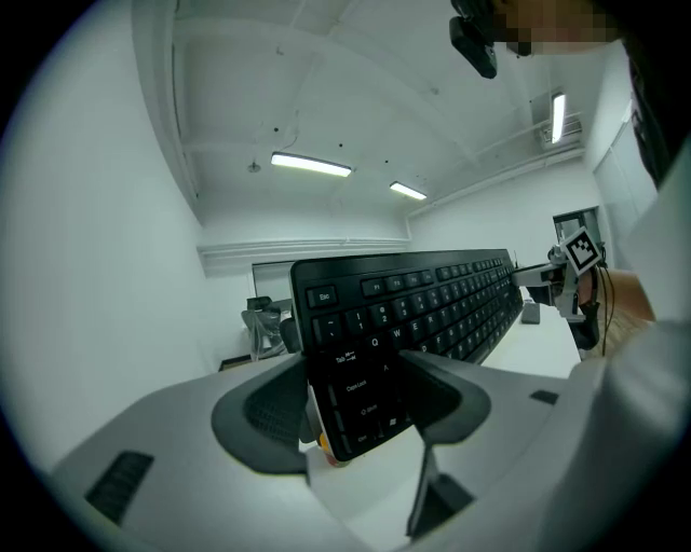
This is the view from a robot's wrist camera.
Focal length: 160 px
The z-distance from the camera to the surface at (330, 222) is 3.73 metres.
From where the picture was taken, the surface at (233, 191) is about 2.66 metres away.
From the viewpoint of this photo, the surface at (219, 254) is 2.53 metres away.
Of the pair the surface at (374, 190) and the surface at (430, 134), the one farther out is the surface at (374, 190).
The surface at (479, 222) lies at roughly 3.26 metres from the camera.
